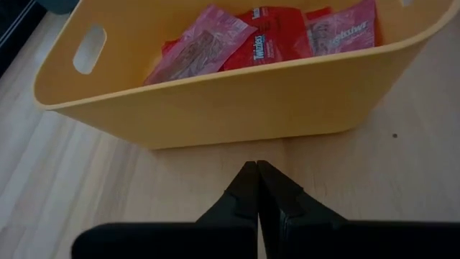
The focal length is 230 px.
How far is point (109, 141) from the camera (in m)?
0.205
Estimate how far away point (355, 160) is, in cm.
13.7
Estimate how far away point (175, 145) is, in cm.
16.7
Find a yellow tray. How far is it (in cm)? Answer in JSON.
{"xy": [307, 96], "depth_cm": 10.1}
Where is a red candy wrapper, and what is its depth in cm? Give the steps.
Location: (341, 32)
Opposite edges: (309, 33), (374, 22)
Size in pixels = √((374 - 309)² + (33 - 22)²) = 66 px
Real size ≈ 4.0 cm
Distance = focal length × real size / size in pixels = 230 × 4.0 / 66 = 13.9 cm
